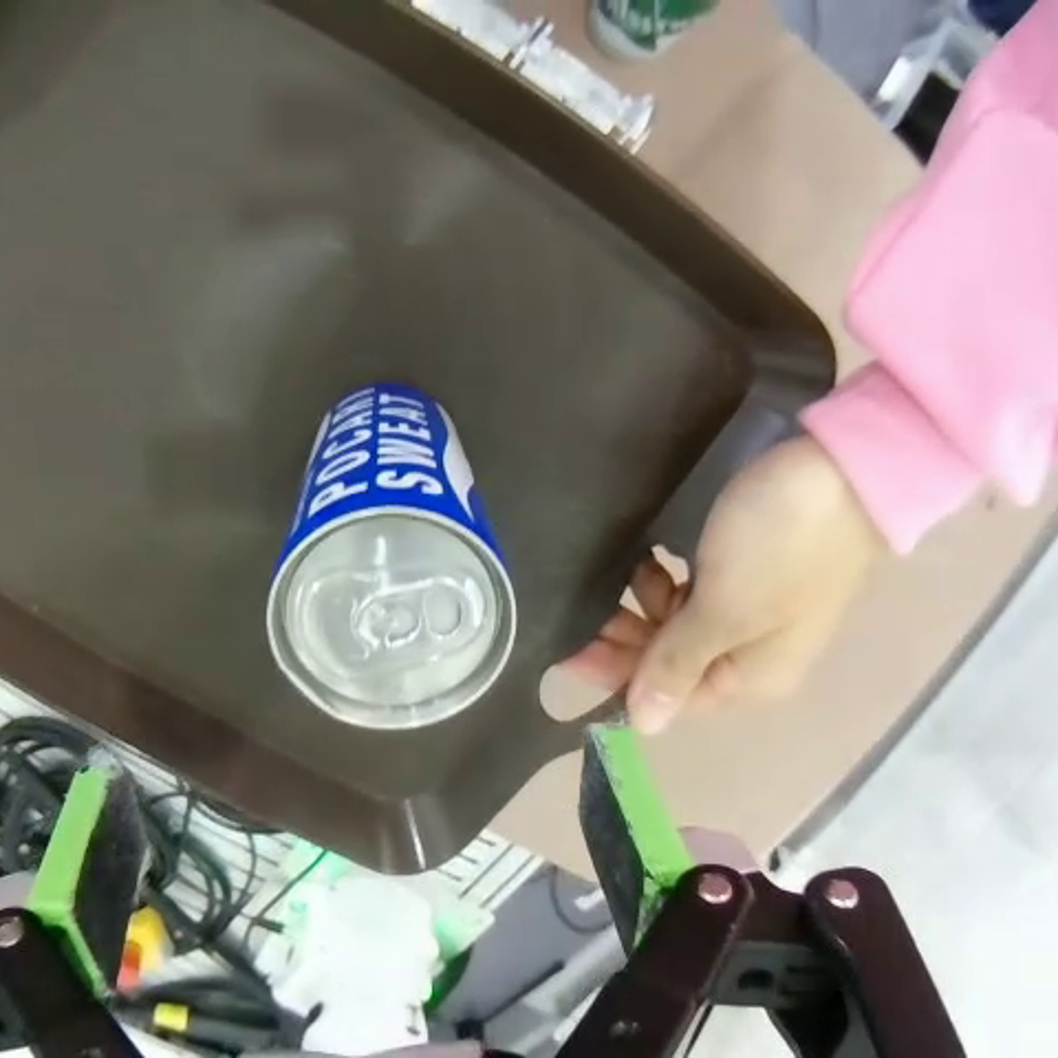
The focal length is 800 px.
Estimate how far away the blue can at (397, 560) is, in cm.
15.8
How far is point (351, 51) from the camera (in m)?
0.231
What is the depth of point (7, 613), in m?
0.296
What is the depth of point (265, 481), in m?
0.289
